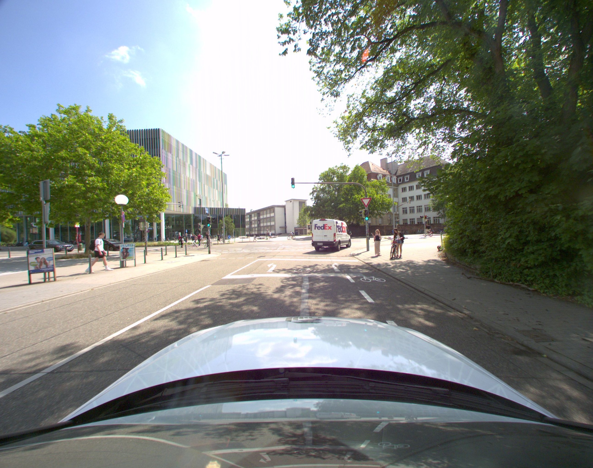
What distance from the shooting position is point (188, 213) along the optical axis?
67.2 m

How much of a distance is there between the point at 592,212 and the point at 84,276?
50.3 ft

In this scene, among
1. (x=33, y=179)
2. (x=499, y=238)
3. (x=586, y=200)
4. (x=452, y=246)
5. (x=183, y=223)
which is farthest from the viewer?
(x=183, y=223)

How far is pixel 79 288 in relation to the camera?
7.22 m

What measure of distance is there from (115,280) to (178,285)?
12.3ft

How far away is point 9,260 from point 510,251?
97.6ft

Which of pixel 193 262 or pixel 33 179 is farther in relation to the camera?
pixel 33 179

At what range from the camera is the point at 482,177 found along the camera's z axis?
6.70 m

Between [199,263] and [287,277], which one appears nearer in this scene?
[287,277]

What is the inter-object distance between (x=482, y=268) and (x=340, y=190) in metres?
43.9

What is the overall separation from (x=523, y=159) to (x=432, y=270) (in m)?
4.02

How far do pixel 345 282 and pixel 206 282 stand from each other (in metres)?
4.47

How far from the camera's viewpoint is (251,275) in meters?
8.03

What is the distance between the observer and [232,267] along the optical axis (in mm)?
10480

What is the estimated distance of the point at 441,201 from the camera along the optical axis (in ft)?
29.9

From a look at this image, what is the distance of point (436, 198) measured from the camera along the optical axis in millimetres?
10364

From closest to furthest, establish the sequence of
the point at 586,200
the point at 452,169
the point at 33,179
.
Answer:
the point at 586,200, the point at 452,169, the point at 33,179

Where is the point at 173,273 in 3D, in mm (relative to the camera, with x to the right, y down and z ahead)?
(-5589, 1783, 9753)

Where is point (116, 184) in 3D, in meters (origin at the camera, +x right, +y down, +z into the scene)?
(-13.60, -3.53, 16.38)

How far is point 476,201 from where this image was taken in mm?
6566

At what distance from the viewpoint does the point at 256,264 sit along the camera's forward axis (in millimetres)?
11047

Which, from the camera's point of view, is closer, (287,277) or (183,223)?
(287,277)

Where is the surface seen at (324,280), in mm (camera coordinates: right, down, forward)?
(752, 1517, 7136)
